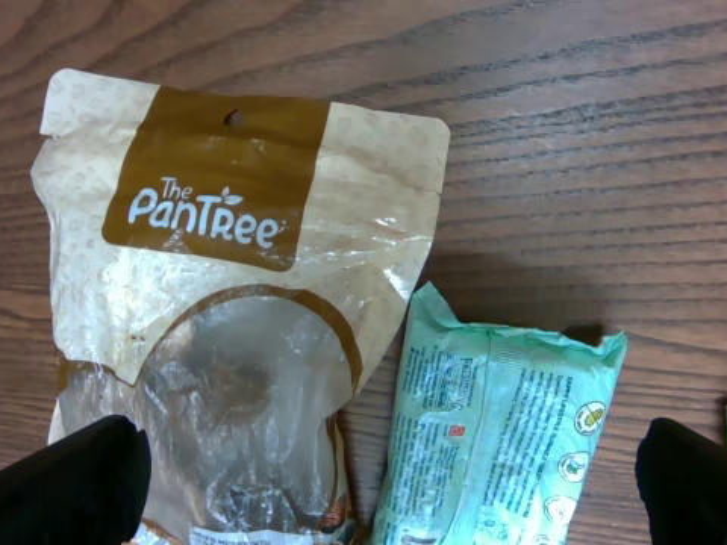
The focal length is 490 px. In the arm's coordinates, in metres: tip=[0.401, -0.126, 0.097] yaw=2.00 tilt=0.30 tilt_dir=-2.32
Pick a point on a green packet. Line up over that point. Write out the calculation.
Green packet: pixel (505, 388)
Where the gripper would land: (402, 326)
Error right in the picture ~ 0.036 m
Error up in the picture ~ -0.018 m
Picture right, in the arm's axes = (cos(yaw), sin(yaw)) = (cos(2.00), sin(2.00)) = (-0.416, 0.909)
Picture up, in the arm's axes = (-sin(yaw), cos(yaw)) = (-0.909, -0.416)
Move = error right * picture right + error up * picture up = 0.036 * (-0.416, 0.909) + (-0.018) * (-0.909, -0.416) = (0.001, 0.040) m
Target = tip + move = (0.401, -0.126) + (0.001, 0.040) = (0.402, -0.086) m
Length of the move = sqrt(0.001**2 + 0.040**2) = 0.040 m
Already lined up (within 0.02 m)? 0.040 >= 0.02, so no
